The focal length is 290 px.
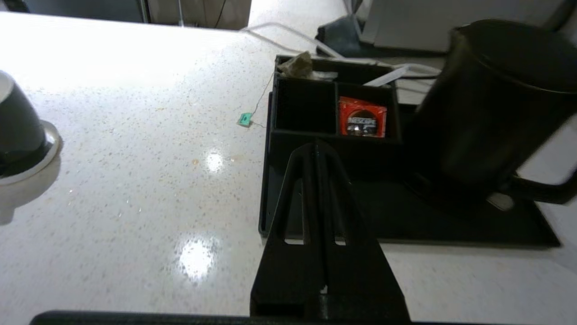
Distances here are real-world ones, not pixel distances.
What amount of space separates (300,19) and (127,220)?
555mm

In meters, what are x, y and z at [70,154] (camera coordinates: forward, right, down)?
(0.371, -0.282, -0.011)

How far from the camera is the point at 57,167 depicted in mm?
356

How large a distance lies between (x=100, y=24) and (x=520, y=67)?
678 millimetres

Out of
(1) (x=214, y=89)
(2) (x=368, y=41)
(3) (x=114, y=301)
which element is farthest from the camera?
(2) (x=368, y=41)

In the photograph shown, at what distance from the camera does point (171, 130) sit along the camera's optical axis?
410 mm

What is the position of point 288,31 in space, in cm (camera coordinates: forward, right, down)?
(61.6, -0.5, -27.8)

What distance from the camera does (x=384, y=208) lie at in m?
0.36

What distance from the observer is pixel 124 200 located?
1.101 feet

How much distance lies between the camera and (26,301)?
0.866ft

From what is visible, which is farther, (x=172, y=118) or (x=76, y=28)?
(x=76, y=28)

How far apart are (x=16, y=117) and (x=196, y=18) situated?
5.144 feet

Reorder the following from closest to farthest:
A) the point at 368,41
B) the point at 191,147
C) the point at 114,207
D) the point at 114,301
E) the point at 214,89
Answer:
the point at 114,301
the point at 114,207
the point at 191,147
the point at 214,89
the point at 368,41

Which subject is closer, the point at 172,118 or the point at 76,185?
the point at 76,185

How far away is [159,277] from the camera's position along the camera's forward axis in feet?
0.94

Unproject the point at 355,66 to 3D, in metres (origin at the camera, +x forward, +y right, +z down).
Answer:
(0.402, 0.089, -0.133)

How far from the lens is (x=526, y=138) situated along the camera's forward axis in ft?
0.91

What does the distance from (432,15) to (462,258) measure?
1.427ft

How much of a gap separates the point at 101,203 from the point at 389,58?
556 mm

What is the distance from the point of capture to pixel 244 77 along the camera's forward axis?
50.4 cm

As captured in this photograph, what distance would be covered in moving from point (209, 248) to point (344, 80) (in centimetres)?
28.2

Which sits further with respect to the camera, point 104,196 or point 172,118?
point 172,118

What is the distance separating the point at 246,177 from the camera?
14.53 inches
